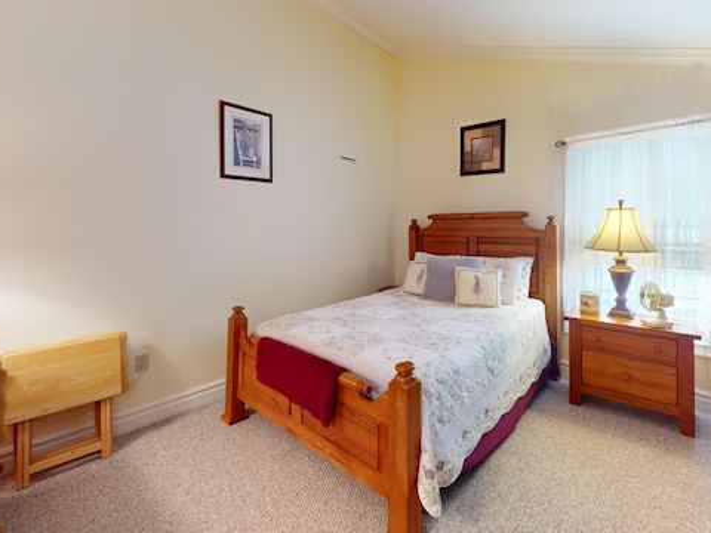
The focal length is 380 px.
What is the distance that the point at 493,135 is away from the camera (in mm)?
3217

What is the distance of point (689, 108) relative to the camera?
91.0 inches

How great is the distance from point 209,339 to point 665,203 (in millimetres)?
3251

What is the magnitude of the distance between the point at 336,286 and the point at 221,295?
3.56 feet

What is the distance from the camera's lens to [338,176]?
3433mm

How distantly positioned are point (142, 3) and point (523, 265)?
9.99ft

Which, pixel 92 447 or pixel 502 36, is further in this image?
pixel 502 36

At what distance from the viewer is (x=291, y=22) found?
301 cm

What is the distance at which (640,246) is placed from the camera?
7.37 feet

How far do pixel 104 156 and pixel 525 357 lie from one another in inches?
108

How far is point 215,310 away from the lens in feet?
8.83

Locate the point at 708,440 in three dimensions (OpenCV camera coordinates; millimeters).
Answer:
(1994, 981, 1986)

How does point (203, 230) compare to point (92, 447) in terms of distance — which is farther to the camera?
point (203, 230)

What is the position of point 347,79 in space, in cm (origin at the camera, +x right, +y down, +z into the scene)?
(-6, -172, 347)

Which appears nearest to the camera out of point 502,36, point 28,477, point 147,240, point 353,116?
point 28,477

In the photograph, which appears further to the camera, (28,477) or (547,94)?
(547,94)

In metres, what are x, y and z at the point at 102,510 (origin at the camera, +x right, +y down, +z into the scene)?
(-1.10, 1.07, 1.72)

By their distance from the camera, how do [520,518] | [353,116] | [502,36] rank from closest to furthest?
1. [520,518]
2. [502,36]
3. [353,116]

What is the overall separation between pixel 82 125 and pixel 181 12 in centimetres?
98

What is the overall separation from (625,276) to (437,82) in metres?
2.44

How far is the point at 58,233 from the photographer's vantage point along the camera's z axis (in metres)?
2.08

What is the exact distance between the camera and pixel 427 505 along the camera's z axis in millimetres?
1402

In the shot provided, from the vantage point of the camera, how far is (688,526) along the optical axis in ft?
4.69
